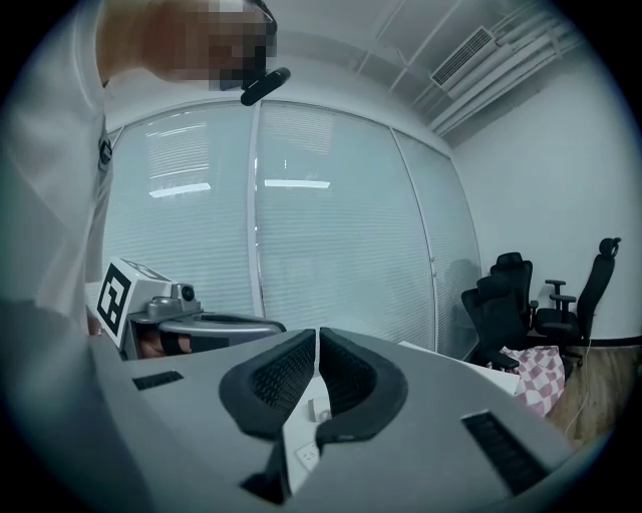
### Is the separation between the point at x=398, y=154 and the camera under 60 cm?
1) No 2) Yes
1

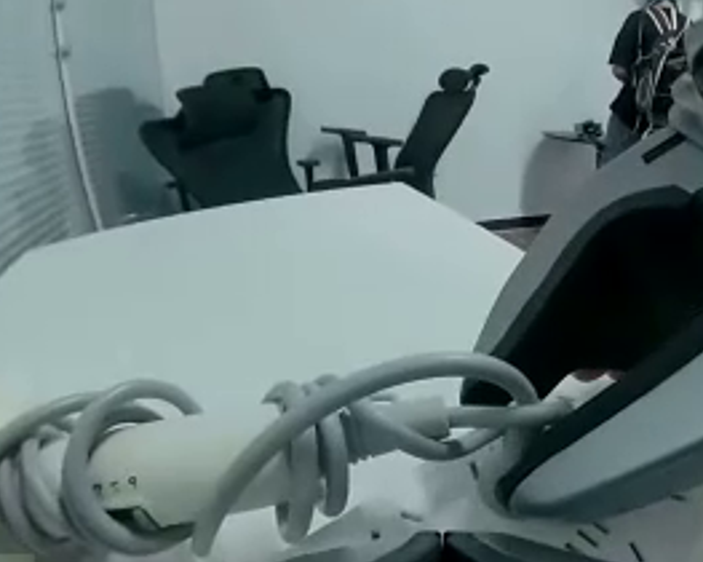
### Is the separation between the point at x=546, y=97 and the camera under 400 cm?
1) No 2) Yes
2

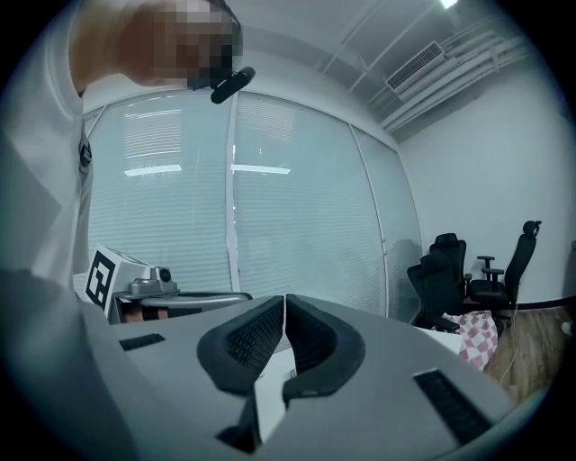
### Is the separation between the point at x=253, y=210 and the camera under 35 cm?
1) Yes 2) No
2

